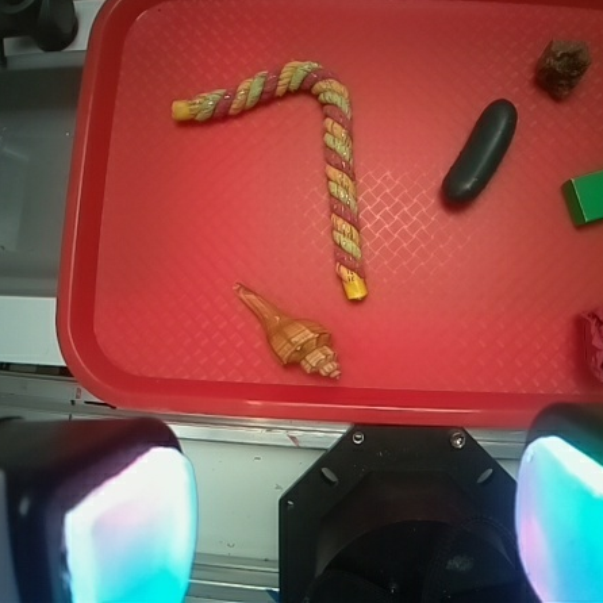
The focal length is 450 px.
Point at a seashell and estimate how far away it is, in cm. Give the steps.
Location: (291, 337)
Opposite edges: (275, 355), (294, 318)
Apparent size = sqrt((294 - 275)^2 + (355 - 318)^2) = 42 px
Physical size ≈ 2.6 cm
Distance from the camera = focal length * physical size / apparent size = 450 * 2.6 / 42 = 27.9 cm
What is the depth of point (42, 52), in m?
0.329
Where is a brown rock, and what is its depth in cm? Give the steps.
Location: (564, 66)
Opposite edges: (545, 91), (579, 40)
Apparent size = sqrt((579 - 545)^2 + (91 - 40)^2) = 61 px
Physical size ≈ 3.7 cm
Distance from the camera = focal length * physical size / apparent size = 450 * 3.7 / 61 = 27.3 cm
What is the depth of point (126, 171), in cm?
30.9
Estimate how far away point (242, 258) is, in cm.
29.9
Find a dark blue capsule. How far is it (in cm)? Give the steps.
Location: (480, 150)
Opposite edges: (451, 206), (511, 103)
Apparent size = sqrt((511 - 451)^2 + (206 - 103)^2) = 119 px
Physical size ≈ 7.8 cm
Distance from the camera = focal length * physical size / apparent size = 450 * 7.8 / 119 = 29.5 cm
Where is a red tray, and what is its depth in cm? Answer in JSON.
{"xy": [377, 373], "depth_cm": 28.7}
